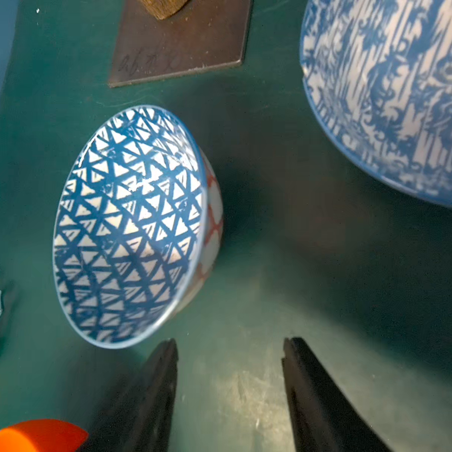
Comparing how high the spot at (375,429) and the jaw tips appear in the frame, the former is lower.
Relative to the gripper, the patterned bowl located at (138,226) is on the left.
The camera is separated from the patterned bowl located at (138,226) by 17 cm.
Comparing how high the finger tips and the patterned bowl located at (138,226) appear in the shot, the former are lower.
